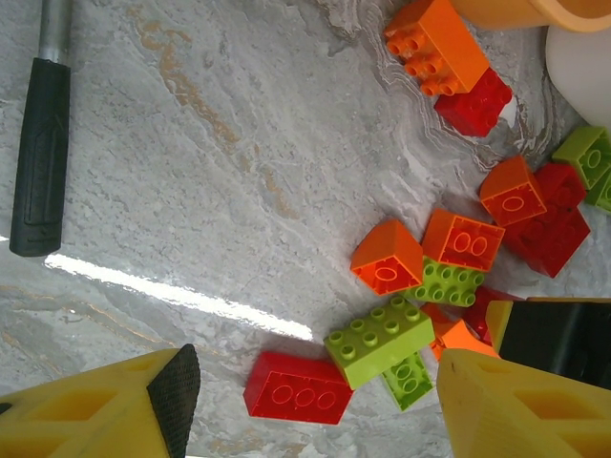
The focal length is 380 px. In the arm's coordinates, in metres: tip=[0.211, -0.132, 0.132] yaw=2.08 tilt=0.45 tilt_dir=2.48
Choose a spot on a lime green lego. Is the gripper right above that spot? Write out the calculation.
Lime green lego: at (376, 341)
Where the gripper would land: (223, 238)
Gap right in the image: about 0.082 m
Gap up in the image: about -0.069 m
Image right, in the arm's axes = (cos(yaw), sin(yaw)) = (cos(2.08), sin(2.08)) = (-0.487, 0.873)
Image up, in the arm's axes = (-sin(yaw), cos(yaw)) = (-0.873, -0.487)
Move = gap right * image right + gap up * image up = 0.082 * (-0.487, 0.873) + (-0.069) * (-0.873, -0.487) = (0.020, 0.105) m
Goal = tip + move = (0.211, -0.132) + (0.020, 0.105) = (0.231, -0.027) m
Distance to move = sqrt(0.020^2 + 0.105^2) = 0.107 m
Lined up (within 0.02 m)? 0.107 >= 0.02, so no
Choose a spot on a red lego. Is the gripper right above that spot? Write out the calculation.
Red lego: at (293, 388)
Where the gripper would land: (223, 238)
Gap right in the image: about 0.031 m
Gap up in the image: about -0.093 m
Image right, in the arm's axes = (cos(yaw), sin(yaw)) = (cos(2.08), sin(2.08)) = (-0.487, 0.873)
Image up, in the arm's axes = (-sin(yaw), cos(yaw)) = (-0.873, -0.487)
Move = gap right * image right + gap up * image up = 0.031 * (-0.487, 0.873) + (-0.093) * (-0.873, -0.487) = (0.066, 0.072) m
Goal = tip + move = (0.211, -0.132) + (0.066, 0.072) = (0.277, -0.060) m
Distance to move = sqrt(0.066^2 + 0.072^2) = 0.098 m
Lined up (within 0.02 m)? 0.098 >= 0.02, so no
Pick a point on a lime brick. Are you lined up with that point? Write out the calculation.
Lime brick: at (408, 379)
Where the gripper would land: (223, 238)
Gap right in the image: about 0.122 m
Gap up in the image: about -0.121 m
Image right, in the arm's axes = (cos(yaw), sin(yaw)) = (cos(2.08), sin(2.08)) = (-0.487, 0.873)
Image up, in the arm's axes = (-sin(yaw), cos(yaw)) = (-0.873, -0.487)
Move = gap right * image right + gap up * image up = 0.122 * (-0.487, 0.873) + (-0.121) * (-0.873, -0.487) = (0.046, 0.165) m
Goal = tip + move = (0.211, -0.132) + (0.046, 0.165) = (0.257, 0.033) m
Distance to move = sqrt(0.046^2 + 0.165^2) = 0.171 m
Lined up (within 0.02 m)? 0.171 >= 0.02, so no
